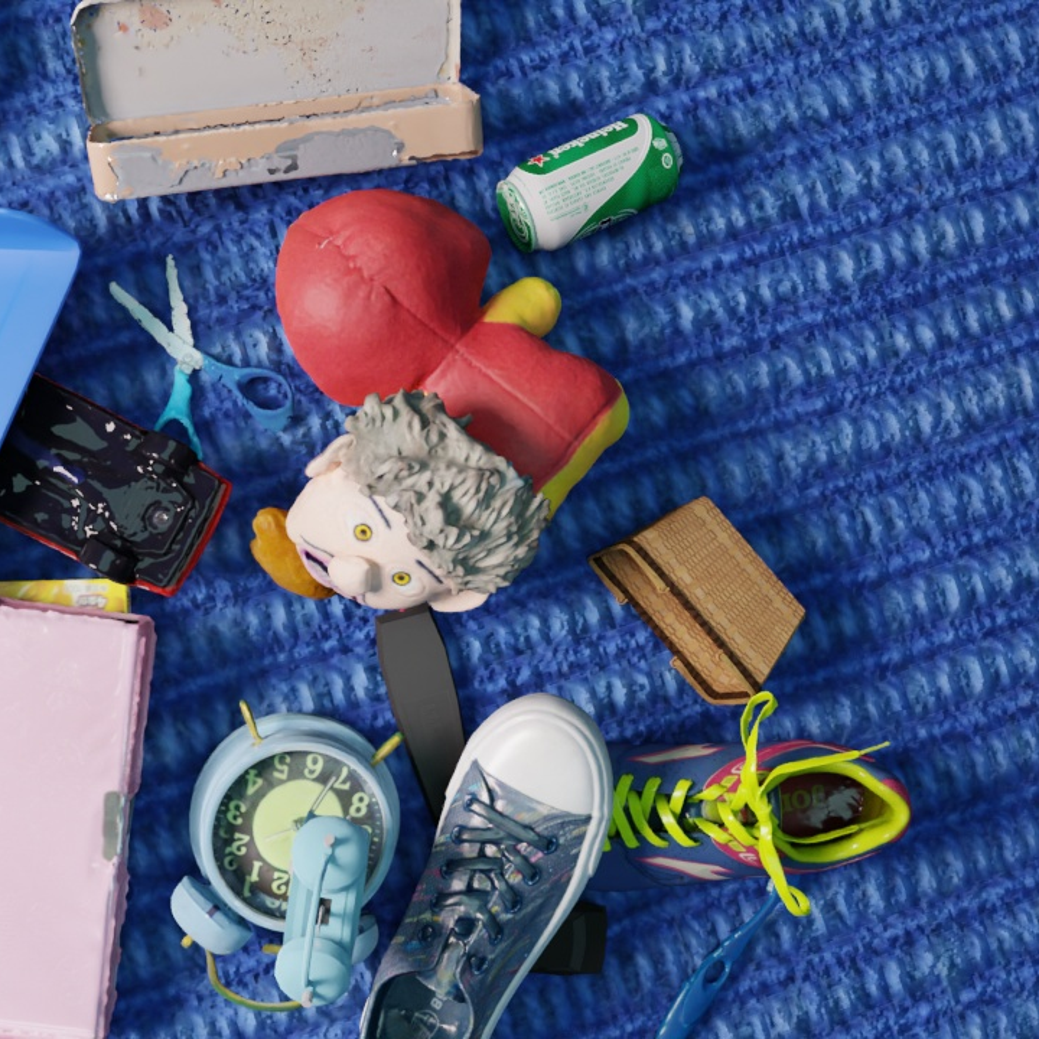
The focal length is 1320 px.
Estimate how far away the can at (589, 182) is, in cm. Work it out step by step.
Endpoints: (503, 221), (679, 145)
True size ~ 11.1 cm
Size in pixels = sqrt((679 - 503)**2 + (221 - 145)**2) = 192 px
Distance from the camera = focal length * true size / size in pixels = 1320 * 11.1 / 192 = 76.3 cm
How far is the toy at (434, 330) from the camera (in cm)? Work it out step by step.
Endpoints: (280, 249), (628, 421)
True size ~ 21.3 cm
Size in pixels = sqrt((628 - 280)**2 + (421 - 249)**2) = 388 px
Distance from the camera = focal length * true size / size in pixels = 1320 * 21.3 / 388 = 72.5 cm
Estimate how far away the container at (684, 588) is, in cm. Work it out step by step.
Endpoints: (629, 537), (761, 689)
True size ~ 11.4 cm
Size in pixels = sqrt((761 - 629)**2 + (689 - 537)**2) = 201 px
Distance from the camera = focal length * true size / size in pixels = 1320 * 11.4 / 201 = 74.9 cm
